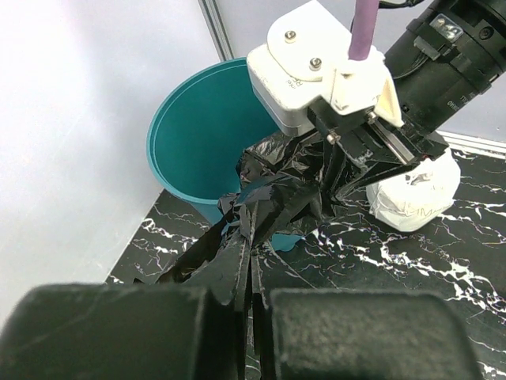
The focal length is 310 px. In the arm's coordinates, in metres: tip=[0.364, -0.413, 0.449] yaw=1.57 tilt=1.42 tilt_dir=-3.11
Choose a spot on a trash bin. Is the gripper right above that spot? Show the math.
Trash bin: pixel (213, 116)
Going straight down, the gripper lands at: (250, 232)
Gap right in the picture: about -0.121 m
Gap up in the picture: about 0.327 m
Picture right, in the arm's axes = (cos(yaw), sin(yaw)) = (cos(1.57), sin(1.57)) = (0.001, 1.000)
Picture up, in the arm's axes = (-sin(yaw), cos(yaw)) = (-1.000, 0.001)
Move = gap right * picture right + gap up * picture up = -0.121 * (0.001, 1.000) + 0.327 * (-1.000, 0.001) = (-0.327, -0.121) m
Target = tip + move = (0.364, -0.413) + (-0.327, -0.121) = (0.037, -0.534) m
Length of the move = sqrt((-0.327)^2 + (-0.121)^2) = 0.349 m
Lined up (within 0.02 m)? 0.349 >= 0.02, so no
